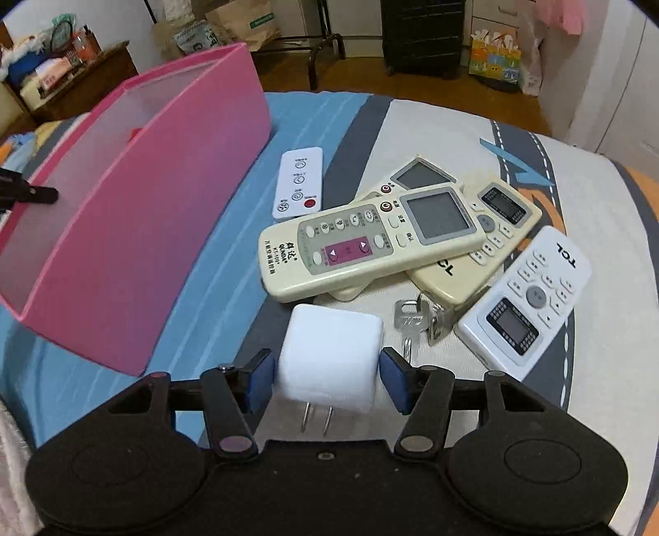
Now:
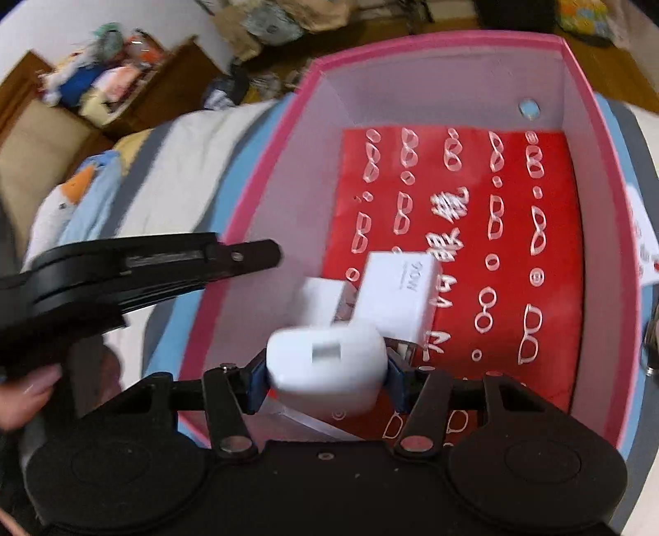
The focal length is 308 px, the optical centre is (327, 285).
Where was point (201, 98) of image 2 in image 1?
hidden
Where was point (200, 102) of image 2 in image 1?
hidden
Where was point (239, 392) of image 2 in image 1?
on the gripper
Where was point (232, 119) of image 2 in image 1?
hidden
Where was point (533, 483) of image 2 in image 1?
on the gripper
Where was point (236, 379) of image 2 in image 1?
on the gripper
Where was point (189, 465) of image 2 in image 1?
on the gripper
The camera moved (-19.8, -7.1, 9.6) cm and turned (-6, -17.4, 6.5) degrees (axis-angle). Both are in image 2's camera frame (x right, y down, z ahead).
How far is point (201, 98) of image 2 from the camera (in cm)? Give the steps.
In image 1: hidden, so can't triangulate
Depth by eye ~ 89.8 cm
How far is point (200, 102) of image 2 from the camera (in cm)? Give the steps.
In image 1: hidden, so can't triangulate
Depth by eye ~ 89.7 cm
